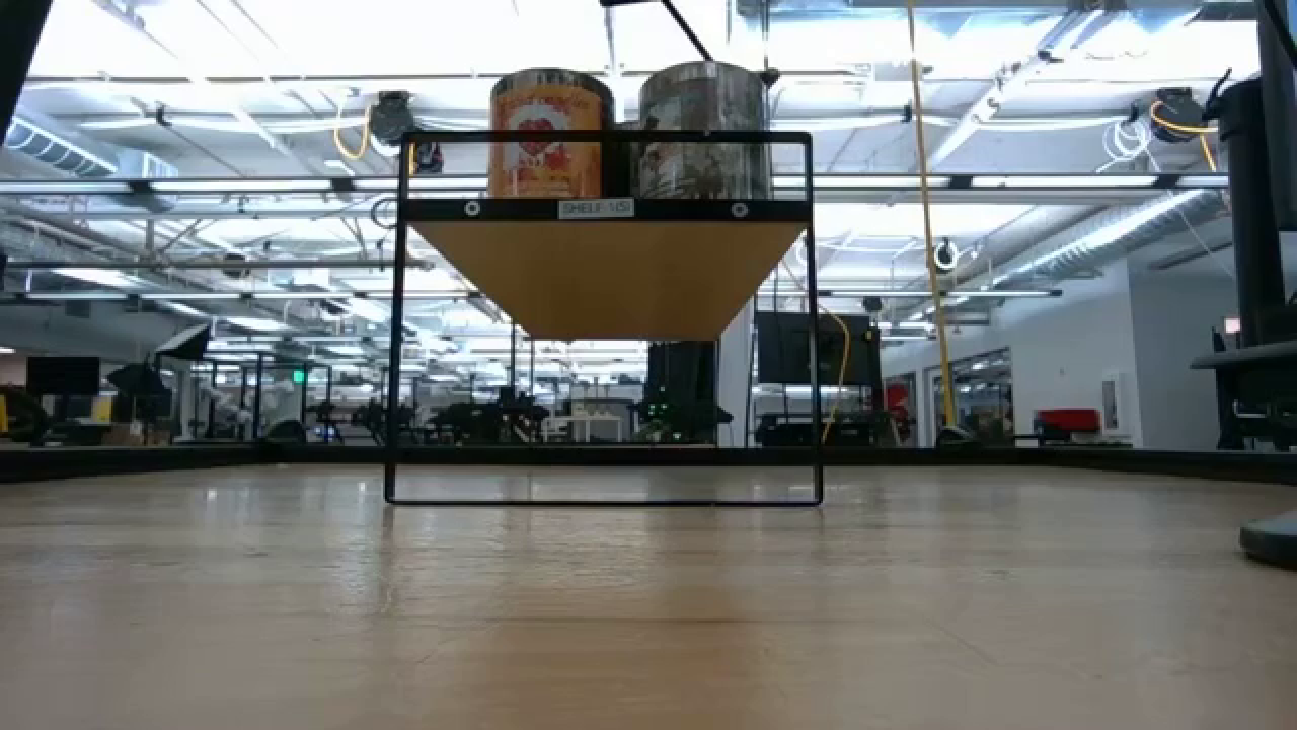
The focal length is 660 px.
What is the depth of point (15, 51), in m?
0.410
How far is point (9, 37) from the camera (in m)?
0.404
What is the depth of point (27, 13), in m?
0.413
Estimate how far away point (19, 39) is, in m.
0.411
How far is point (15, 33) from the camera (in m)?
0.407
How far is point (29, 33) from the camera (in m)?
0.418
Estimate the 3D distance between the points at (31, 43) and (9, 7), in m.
0.025
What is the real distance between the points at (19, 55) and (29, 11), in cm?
2.9
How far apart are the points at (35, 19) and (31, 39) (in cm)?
1.3
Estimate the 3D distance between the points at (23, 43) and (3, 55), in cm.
1.8
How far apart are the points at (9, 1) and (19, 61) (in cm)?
3.5
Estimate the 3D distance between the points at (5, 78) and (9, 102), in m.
0.015
